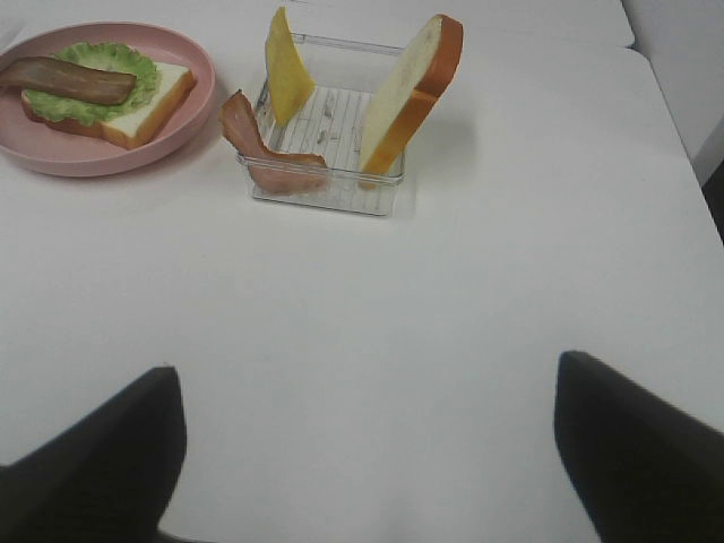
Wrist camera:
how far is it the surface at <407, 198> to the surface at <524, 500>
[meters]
0.252 meters
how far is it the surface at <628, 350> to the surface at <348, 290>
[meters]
0.205 meters
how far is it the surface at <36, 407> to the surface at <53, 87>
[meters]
0.291 meters
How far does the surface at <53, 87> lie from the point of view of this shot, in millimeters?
501 millimeters
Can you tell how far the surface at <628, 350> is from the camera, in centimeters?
40.8 centimeters
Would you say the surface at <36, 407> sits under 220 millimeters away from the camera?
no
